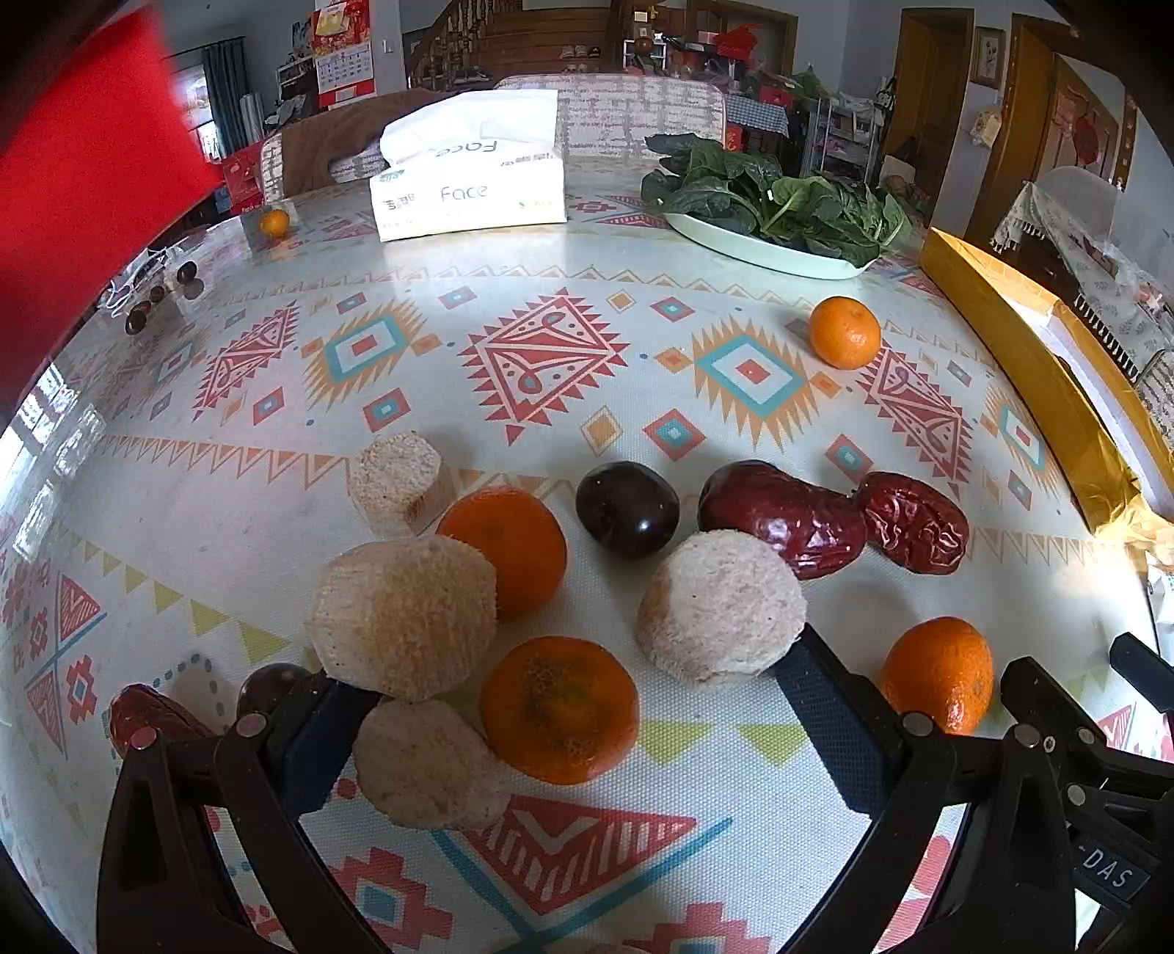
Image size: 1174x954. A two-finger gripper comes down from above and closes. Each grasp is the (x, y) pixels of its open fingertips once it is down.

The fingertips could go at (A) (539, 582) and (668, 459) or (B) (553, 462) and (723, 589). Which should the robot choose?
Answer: A

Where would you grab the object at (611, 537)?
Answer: [[558, 571], [685, 487]]

